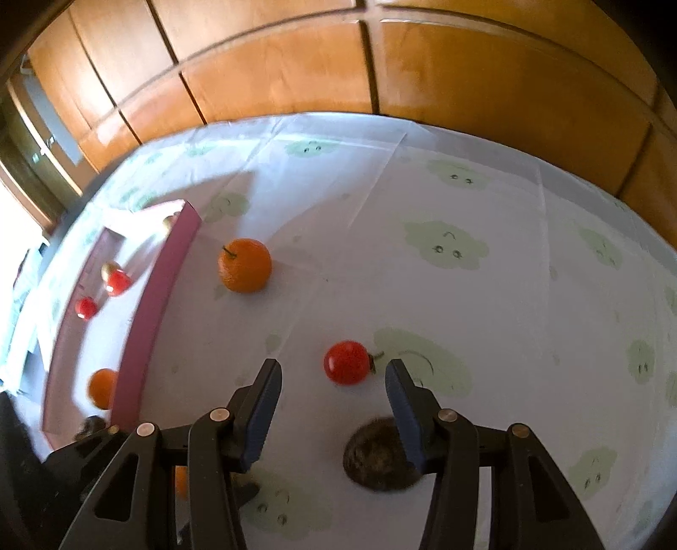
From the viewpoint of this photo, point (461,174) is 21.4 cm away.
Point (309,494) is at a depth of 12.0 cm.
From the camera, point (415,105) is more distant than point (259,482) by 13.6 cm.
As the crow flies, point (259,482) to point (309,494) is 3.2 cm.
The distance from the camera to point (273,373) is 10.4 cm.
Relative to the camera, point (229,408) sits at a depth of 8.1 cm.
